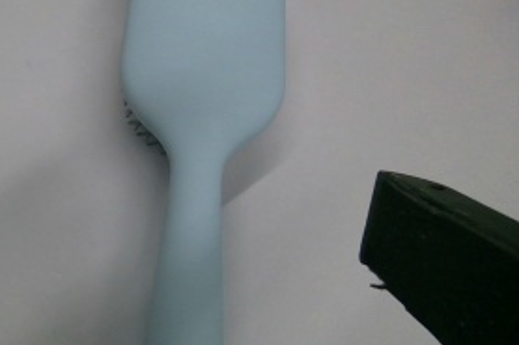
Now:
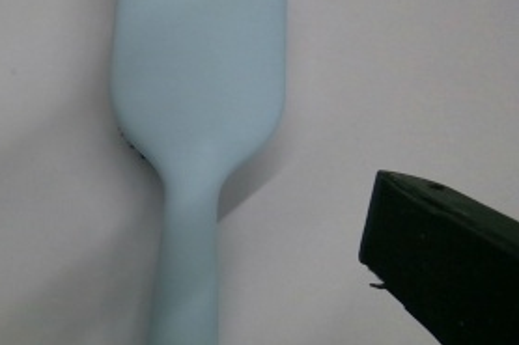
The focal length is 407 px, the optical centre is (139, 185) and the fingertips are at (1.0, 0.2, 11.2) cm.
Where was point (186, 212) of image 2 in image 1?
[190, 184]
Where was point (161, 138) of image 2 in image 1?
[168, 114]
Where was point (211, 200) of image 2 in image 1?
[216, 175]
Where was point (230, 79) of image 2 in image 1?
[235, 63]
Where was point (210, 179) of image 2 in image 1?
[214, 154]
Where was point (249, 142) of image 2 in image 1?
[252, 121]
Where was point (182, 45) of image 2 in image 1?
[190, 32]
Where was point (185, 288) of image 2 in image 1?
[188, 266]
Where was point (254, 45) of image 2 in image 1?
[257, 37]
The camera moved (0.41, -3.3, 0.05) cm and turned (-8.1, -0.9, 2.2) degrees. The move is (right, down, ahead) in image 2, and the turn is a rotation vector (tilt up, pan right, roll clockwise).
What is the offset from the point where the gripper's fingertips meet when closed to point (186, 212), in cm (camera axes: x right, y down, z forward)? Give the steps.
In image 1: (190, 184)
Lens distortion: small
Without the rotation = (190, 184) rotated by (8.1, 0.9, -2.2) degrees = (196, 124)
Disparity in y = 124 - 212 = -88 px
Pixels from centre = 124 - 185 = -61 px
Depth = (focal length × move down - pixels from centre × move ahead) / disparity = (407 × (-3.3) - (-61) × 0.05) / (-88) = (-1343.1 - (-3.05)) / (-88) = -1340.05 / (-88) = 15.2 cm
Right of the camera = (x - centre x) × depth / focal length = (186 - 139) × 15.2 / 407 = 1.8 cm
Down from the camera = (y - centre y) × depth / focal length = (212 - 185) × 15.2 / 407 = 1.0 cm
From the fingertips = (right, down, depth) - fingertips = (1.8, 1.0, 15.2) - (1.0, 0.2, 11.2) = (0.8, 0.8, 4.0) cm
Between the fingers? no
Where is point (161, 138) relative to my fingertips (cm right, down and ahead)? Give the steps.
In image 1: (168, 114)
Lens distortion: small
Without the rotation = (168, 114) rotated by (8.1, 0.9, -2.2) degrees = (172, 51)
Disparity in y = 51 - 138 = -87 px
Pixels from centre = 51 - 185 = -134 px
Depth = (focal length × move down - pixels from centre × move ahead) / disparity = (407 × (-3.3) - (-134) × 0.05) / (-87) = (-1343.1 - (-6.7)) / (-87) = -1336.4 / (-87) = 15.4 cm
Right of the camera = (x - centre x) × depth / focal length = (161 - 139) × 15.4 / 407 = 0.8 cm
Down from the camera = (y - centre y) × depth / focal length = (138 - 185) × 15.4 / 407 = -1.8 cm
From the fingertips = (right, down, depth) - fingertips = (0.8, -1.8, 15.4) - (1.0, 0.2, 11.2) = (-0.2, -2.0, 4.2) cm
Between the fingers? no
